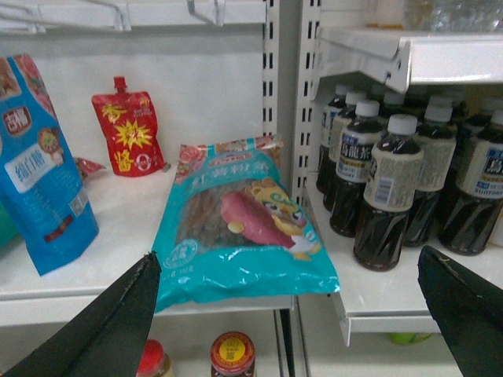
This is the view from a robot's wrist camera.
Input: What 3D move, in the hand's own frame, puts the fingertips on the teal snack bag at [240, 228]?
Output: It's 0.028 metres to the left, 0.150 metres down and 0.220 metres forward.
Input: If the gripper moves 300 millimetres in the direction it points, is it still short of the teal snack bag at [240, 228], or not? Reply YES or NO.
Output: NO
